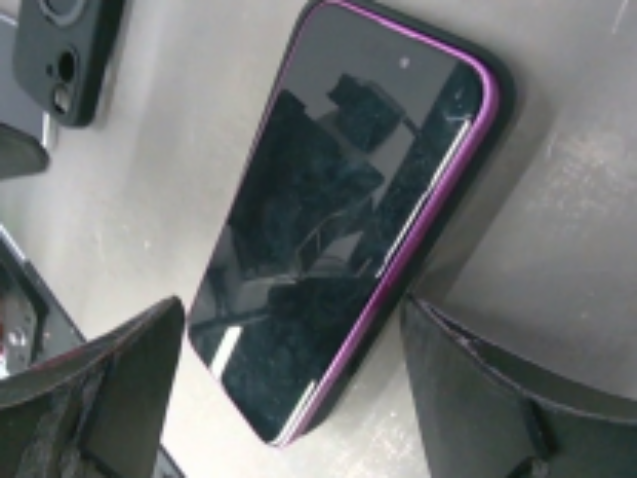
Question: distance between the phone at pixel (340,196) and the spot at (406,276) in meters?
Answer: 0.031

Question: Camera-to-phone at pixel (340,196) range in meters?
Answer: 0.140

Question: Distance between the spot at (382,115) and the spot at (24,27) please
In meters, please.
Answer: 0.241

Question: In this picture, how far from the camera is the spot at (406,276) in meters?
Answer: 0.138

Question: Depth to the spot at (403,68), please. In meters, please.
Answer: 0.125

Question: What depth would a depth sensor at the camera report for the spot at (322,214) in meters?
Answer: 0.145

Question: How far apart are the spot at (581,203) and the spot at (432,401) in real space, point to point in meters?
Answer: 0.064

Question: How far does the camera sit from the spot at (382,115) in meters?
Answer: 0.130

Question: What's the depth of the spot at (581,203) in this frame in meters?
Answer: 0.119

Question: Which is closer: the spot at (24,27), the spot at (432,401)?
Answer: spot at (432,401)

